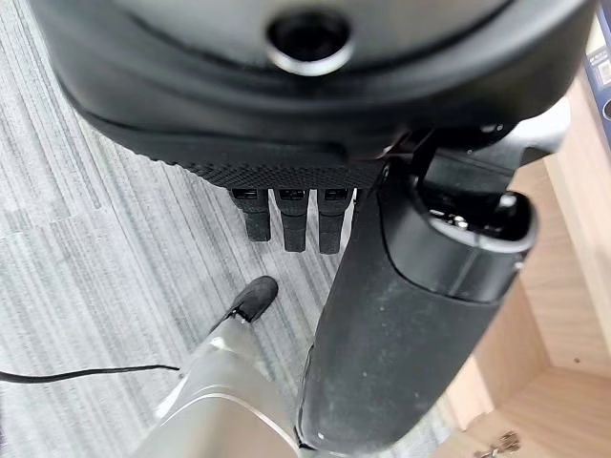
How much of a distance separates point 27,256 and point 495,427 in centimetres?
102.9

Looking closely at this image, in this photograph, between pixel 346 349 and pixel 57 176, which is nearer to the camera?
pixel 346 349

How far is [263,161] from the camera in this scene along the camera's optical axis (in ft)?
0.214

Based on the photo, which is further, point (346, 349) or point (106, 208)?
point (106, 208)

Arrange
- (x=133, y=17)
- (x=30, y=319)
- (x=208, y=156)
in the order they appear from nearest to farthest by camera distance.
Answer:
(x=133, y=17) < (x=208, y=156) < (x=30, y=319)

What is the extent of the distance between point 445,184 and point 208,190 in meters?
0.685

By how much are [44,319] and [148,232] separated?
0.254 meters

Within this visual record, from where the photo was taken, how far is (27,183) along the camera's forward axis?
0.581 meters

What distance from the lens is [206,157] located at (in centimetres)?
6.2

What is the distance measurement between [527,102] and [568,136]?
44.2 centimetres

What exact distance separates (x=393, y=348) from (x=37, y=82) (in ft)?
2.879

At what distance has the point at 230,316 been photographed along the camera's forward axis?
0.618 meters

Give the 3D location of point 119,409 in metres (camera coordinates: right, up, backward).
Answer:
(-0.412, -0.349, -0.600)

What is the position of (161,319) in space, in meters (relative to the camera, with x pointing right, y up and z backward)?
(-0.340, -0.170, -0.630)

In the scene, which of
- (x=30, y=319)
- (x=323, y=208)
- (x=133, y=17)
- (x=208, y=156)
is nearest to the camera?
(x=133, y=17)

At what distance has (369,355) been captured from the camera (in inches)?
2.56

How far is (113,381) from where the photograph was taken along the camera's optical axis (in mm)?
600

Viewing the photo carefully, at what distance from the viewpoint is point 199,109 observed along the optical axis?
47 mm

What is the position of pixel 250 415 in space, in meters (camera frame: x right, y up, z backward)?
(-0.054, -0.137, -0.229)

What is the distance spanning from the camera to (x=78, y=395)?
0.583 meters

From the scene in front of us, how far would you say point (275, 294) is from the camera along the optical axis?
2.249 ft

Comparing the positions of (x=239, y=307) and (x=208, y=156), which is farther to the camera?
(x=239, y=307)

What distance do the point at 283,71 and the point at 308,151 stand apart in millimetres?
17
